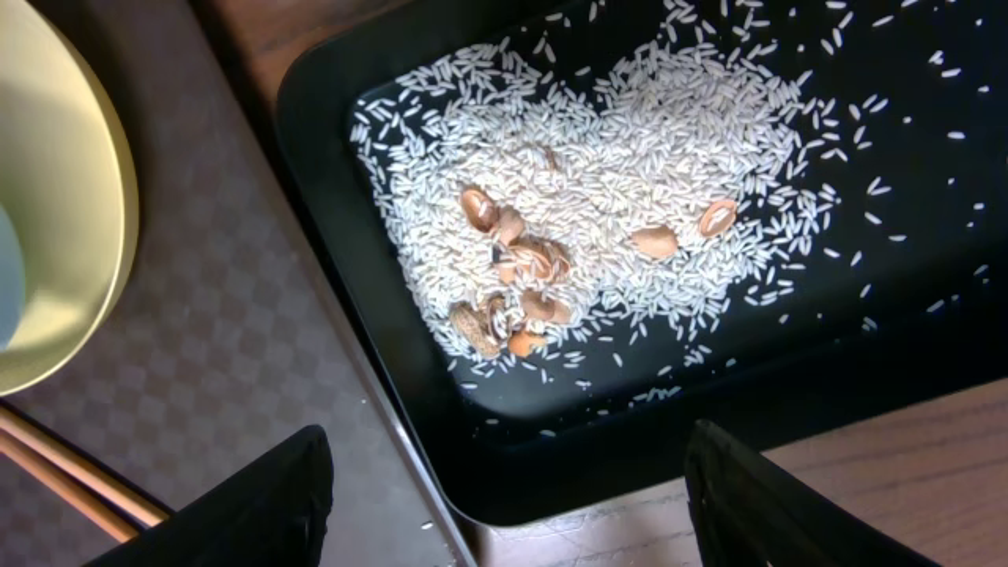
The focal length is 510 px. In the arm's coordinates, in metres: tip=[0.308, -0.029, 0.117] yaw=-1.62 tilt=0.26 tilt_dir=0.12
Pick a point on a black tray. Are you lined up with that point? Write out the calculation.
Black tray: at (821, 375)
Spot straight below the gripper: (513, 314)
Error right in the image ≈ 0.127 m
Error up in the image ≈ -0.023 m
Image right, in the arm's axes = (cos(yaw), sin(yaw)) = (cos(-1.62), sin(-1.62)) = (-0.049, -0.999)
Image up, in the arm's axes = (-sin(yaw), cos(yaw)) = (0.999, -0.049)
Move = error right × image right + error up × image up = 0.127 × (-0.049, -0.999) + (-0.023) × (0.999, -0.049) = (-0.029, -0.126) m
New position = tip + move = (0.308, -0.029) + (-0.029, -0.126) = (0.279, -0.155) m
Length of the move = √((-0.029)² + (-0.126)²) = 0.129 m
Lined up (within 0.02 m)? 0.129 ≥ 0.02, so no
